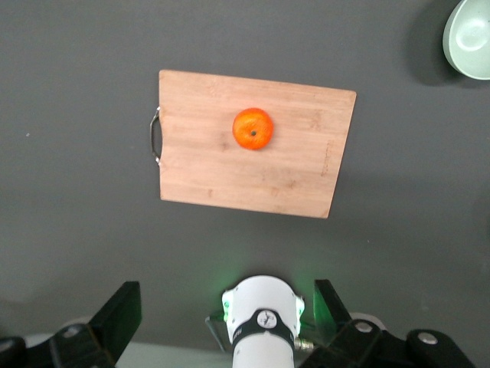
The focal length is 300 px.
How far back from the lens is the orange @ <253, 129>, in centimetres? 46 centimetres.
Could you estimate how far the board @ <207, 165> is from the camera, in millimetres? Its depth is about 550 millimetres.
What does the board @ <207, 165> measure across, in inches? I'd estimate 13 inches.
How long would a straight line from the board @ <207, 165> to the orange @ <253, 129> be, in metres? About 0.13 metres apart.
